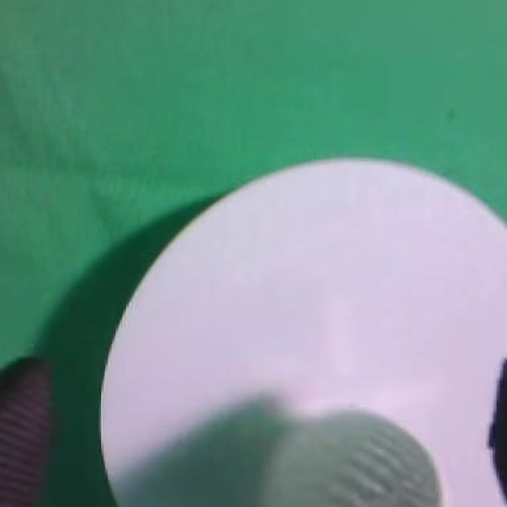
Distance from the claw tips to the round white plate near (371,275) is estimated at 5.5 centimetres.
